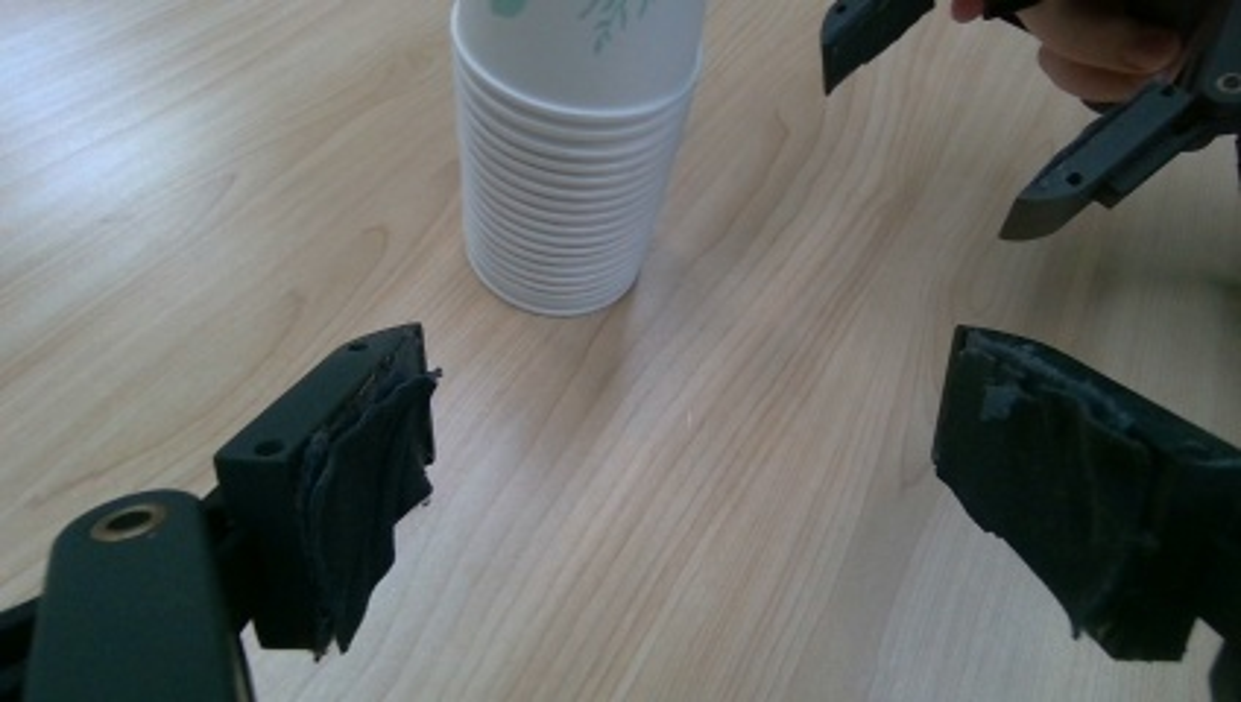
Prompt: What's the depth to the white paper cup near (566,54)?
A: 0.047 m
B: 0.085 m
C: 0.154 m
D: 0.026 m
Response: C

